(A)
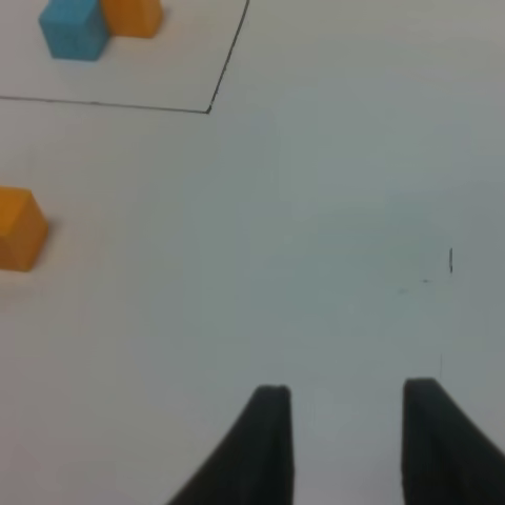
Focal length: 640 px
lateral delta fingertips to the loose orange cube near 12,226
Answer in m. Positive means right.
-0.190
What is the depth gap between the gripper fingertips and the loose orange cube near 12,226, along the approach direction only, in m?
0.293
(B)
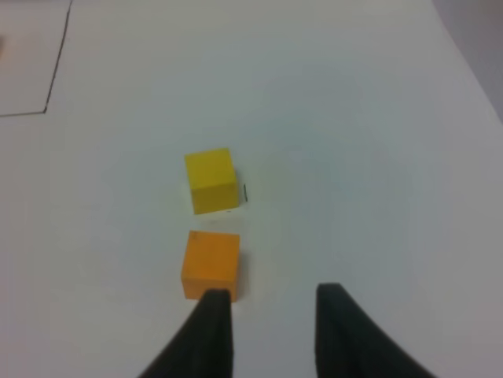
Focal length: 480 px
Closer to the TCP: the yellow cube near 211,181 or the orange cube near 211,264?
orange cube
